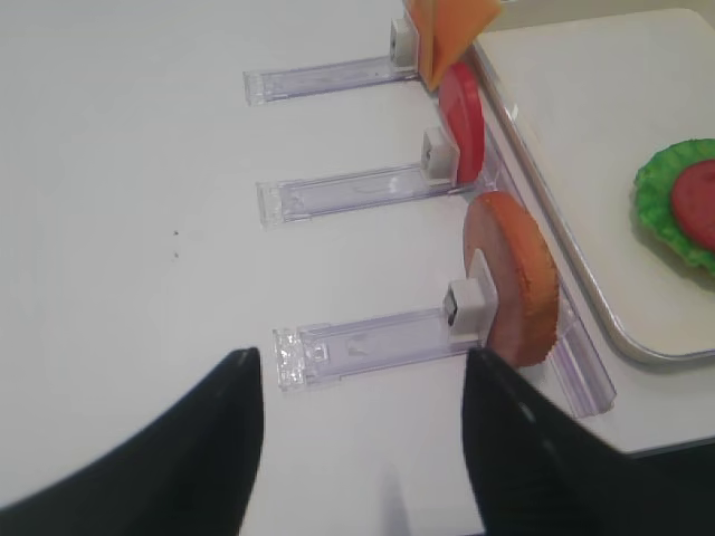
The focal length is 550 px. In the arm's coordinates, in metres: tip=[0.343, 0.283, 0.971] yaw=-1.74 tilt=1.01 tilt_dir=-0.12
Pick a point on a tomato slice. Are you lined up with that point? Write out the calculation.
Tomato slice: pixel (694, 190)
Going straight down, the gripper lands at: (390, 529)
Offset right in the picture ≈ 0.211 m
Offset up in the picture ≈ 0.194 m
Picture right, in the arm's axes = (cos(yaw), sin(yaw)) = (cos(-1.74), sin(-1.74)) = (-0.168, -0.986)
Picture up, in the arm's axes = (-sin(yaw), cos(yaw)) = (0.986, -0.168)
Move = offset right × picture right + offset up × picture up = 0.211 × (-0.168, -0.986) + 0.194 × (0.986, -0.168) = (0.156, -0.241) m
Target = tip + move = (0.343, 0.283) + (0.156, -0.241) = (0.499, 0.042) m
Length of the move = √(0.156² + (-0.241)²) = 0.287 m
Lined up (within 0.02 m)? 0.287 ≥ 0.02, so no
